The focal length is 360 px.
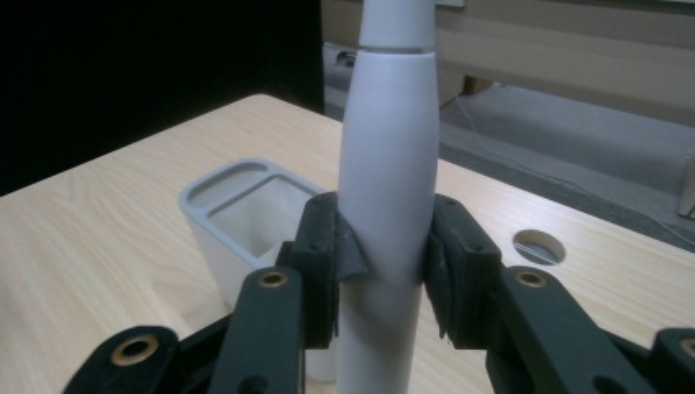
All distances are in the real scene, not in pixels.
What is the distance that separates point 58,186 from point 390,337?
1.700ft

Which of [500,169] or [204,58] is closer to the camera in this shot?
[204,58]

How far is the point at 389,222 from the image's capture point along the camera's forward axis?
0.283ft

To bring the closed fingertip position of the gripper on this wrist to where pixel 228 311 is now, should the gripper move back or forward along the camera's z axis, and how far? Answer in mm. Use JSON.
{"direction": "forward", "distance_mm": 195}

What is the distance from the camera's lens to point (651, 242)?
1.211 ft

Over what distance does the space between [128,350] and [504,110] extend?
7.539 feet

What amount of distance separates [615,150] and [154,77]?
199.9 cm

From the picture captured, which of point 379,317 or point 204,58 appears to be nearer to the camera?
point 379,317

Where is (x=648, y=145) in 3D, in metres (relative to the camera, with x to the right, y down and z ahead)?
(1.516, -0.259, 1.778)

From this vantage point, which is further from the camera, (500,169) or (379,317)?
(500,169)

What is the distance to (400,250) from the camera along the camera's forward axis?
0.292 ft

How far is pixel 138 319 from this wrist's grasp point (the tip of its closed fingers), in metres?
0.284

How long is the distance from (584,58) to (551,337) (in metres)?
1.594

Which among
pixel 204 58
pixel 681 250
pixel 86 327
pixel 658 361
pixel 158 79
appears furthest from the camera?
pixel 204 58

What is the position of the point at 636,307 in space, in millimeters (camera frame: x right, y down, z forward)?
(253, 97, 308)

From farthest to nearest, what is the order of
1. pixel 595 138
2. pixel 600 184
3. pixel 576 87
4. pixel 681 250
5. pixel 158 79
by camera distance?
pixel 595 138 > pixel 600 184 > pixel 576 87 > pixel 158 79 > pixel 681 250

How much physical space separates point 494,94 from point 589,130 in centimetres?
58.9

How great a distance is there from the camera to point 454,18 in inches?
59.08

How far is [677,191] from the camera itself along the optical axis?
59.17 inches

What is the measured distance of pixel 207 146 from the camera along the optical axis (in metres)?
0.515

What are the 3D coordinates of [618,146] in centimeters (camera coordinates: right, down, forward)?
(136.3, -25.0, 177.2)

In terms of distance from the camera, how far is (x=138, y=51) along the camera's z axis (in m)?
0.780

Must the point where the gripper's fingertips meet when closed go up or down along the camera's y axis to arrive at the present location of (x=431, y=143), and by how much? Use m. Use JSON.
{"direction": "up", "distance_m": 0.019}

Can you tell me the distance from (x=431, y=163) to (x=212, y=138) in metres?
0.506

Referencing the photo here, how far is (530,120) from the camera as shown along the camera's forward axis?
78.08 inches

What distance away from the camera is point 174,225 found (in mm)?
389

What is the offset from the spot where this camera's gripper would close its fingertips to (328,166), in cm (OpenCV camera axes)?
(-3.3, -4.7, 36.3)
